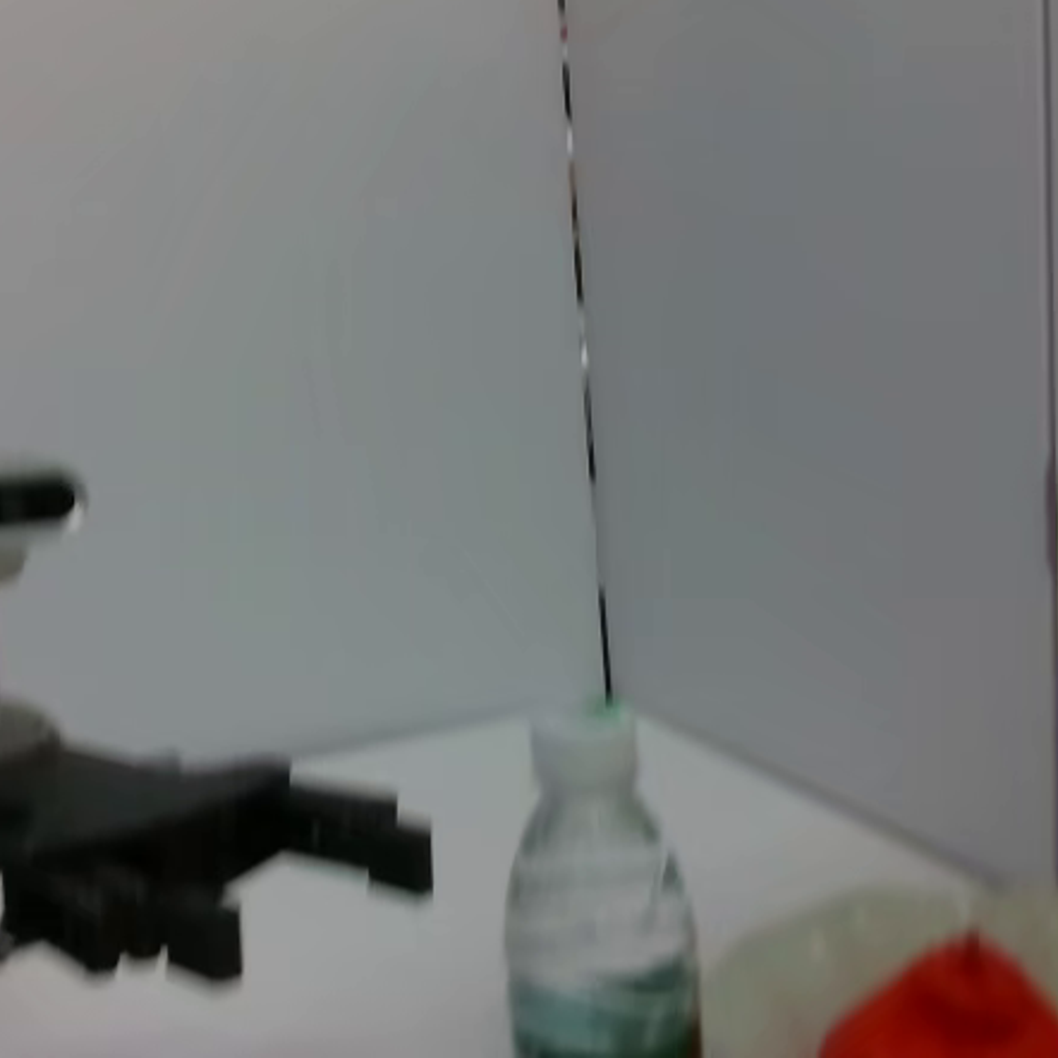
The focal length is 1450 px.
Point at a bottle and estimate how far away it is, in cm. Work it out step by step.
Location: (599, 920)
Endpoints: (511, 884), (678, 878)
Size in the image = sqrt((678 - 511)^2 + (884 - 878)^2) = 167 px
Real size: about 5.1 cm
Distance from the camera = focal length * real size / size in the image = 1450 * 5.1 / 167 = 44.3 cm
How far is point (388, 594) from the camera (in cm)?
95.2
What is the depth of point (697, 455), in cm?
87.4
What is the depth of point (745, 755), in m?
0.876
